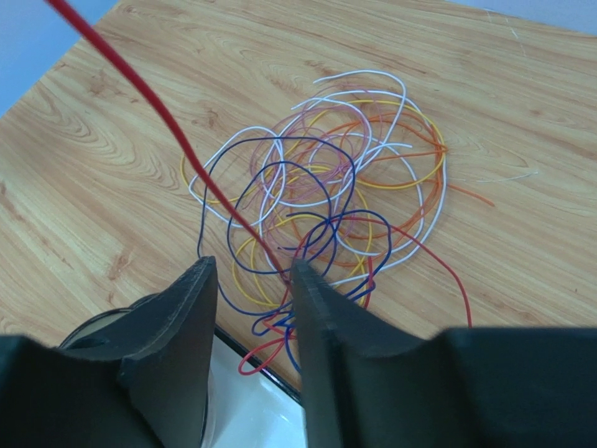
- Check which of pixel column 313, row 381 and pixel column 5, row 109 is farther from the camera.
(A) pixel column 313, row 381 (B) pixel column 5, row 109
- B
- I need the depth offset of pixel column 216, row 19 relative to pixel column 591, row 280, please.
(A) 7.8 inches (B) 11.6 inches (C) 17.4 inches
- A
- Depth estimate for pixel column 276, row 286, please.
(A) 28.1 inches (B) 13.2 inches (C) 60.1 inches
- B
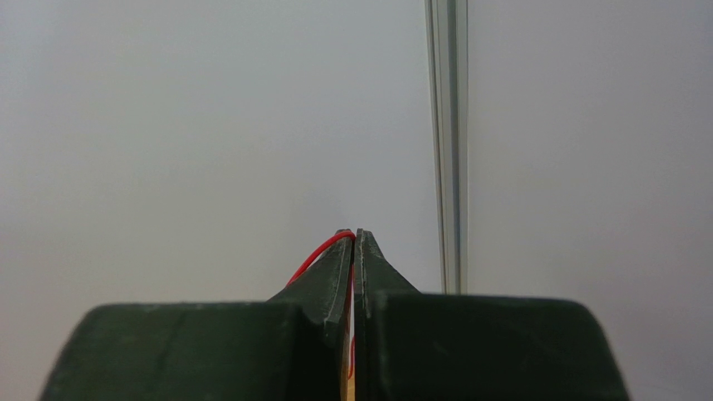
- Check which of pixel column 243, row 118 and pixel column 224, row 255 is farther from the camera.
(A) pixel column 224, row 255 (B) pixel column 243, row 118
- A
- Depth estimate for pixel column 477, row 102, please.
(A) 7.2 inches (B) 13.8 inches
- B
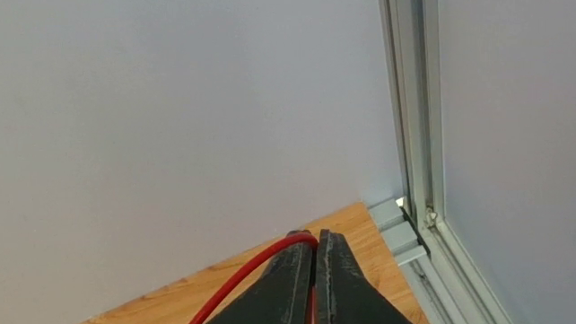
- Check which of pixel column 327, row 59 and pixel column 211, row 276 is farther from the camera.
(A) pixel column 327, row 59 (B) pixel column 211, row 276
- B
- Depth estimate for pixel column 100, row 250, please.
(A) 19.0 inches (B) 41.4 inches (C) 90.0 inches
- A
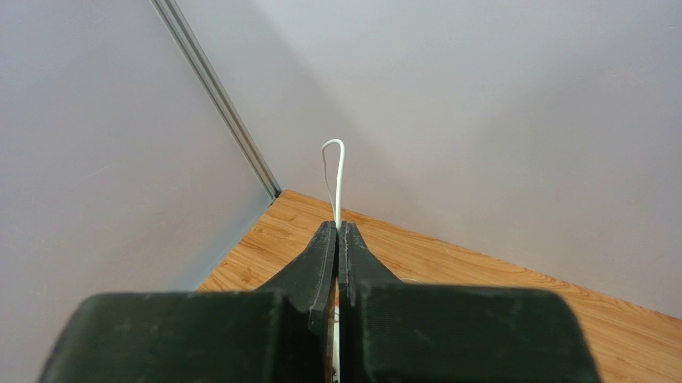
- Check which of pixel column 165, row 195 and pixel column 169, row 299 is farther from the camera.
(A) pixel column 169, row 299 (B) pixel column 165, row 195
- B
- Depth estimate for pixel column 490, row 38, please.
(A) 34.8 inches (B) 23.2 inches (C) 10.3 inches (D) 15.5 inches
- D
